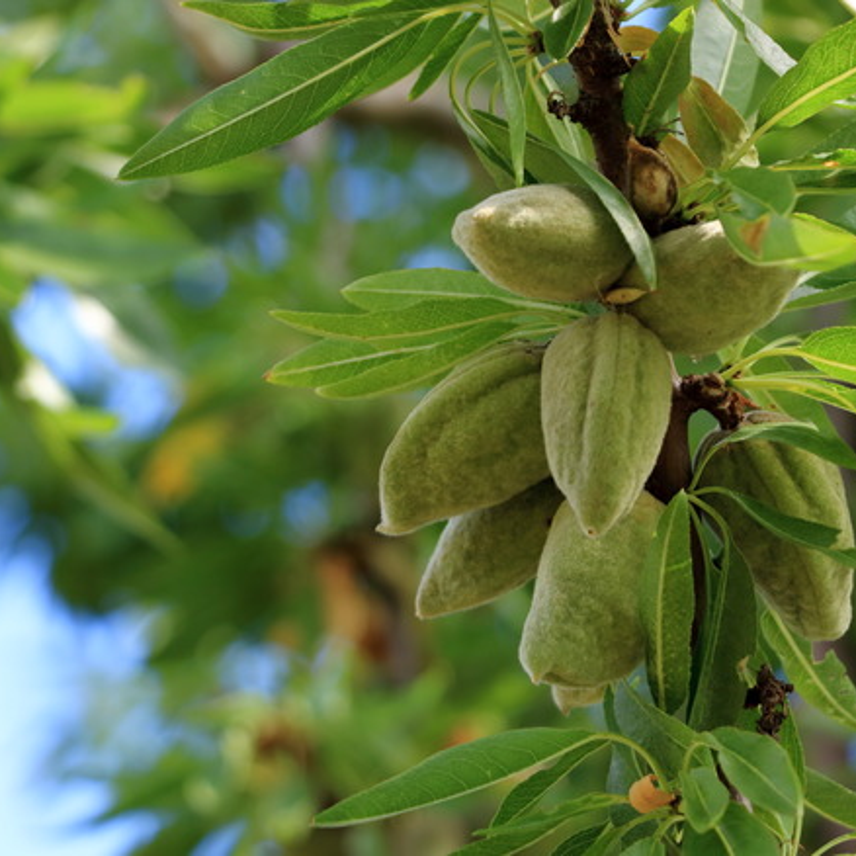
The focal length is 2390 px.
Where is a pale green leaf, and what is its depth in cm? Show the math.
Location: (286, 94)
Endpoints: (122, 176), (446, 24)
Size in the image = √((446 − 122)² + (176 − 24)²) = 358 px
Actual size ≈ 6.5 cm
Depth = focal length × actual size / size in the image = 2390 × 6.5 / 358 = 43.4 cm
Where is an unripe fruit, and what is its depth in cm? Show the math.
Location: (604, 413)
Endpoints: (595, 534), (610, 313)
Size in the image = √((610 − 595)² + (534 − 313)²) = 222 px
Actual size ≈ 3.7 cm
Depth = focal length × actual size / size in the image = 2390 × 3.7 / 222 = 39.8 cm
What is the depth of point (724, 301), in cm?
40.3
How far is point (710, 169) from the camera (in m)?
0.427
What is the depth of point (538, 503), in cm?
43.4
